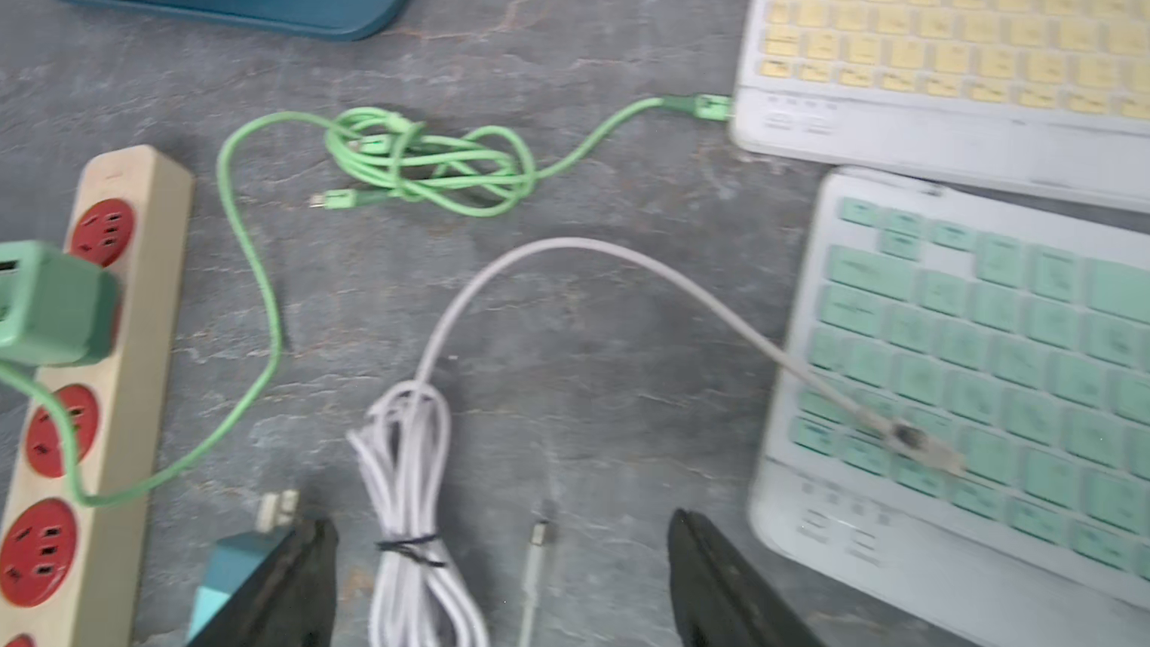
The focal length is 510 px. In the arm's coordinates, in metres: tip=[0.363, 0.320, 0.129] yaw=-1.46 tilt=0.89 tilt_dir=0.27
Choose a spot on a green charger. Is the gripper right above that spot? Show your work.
Green charger: pixel (36, 303)
Going straight down, the gripper lands at: (564, 515)
Error right in the image ≈ -0.194 m
Error up in the image ≈ 0.070 m
Image right, in the arm's axes = (cos(yaw), sin(yaw)) = (cos(-1.46), sin(-1.46)) = (0.111, -0.994)
Image up, in the arm's axes = (-sin(yaw), cos(yaw)) = (0.994, 0.111)
Move = error right · image right + error up · image up = -0.194 · (0.111, -0.994) + 0.070 · (0.994, 0.111) = (0.048, 0.201) m
Goal = tip + move = (0.363, 0.320) + (0.048, 0.201) = (0.411, 0.521) m
Length of the move = √(0.048² + 0.201²) = 0.207 m
Lined up (within 0.02 m)? 0.207 ≥ 0.02, so no
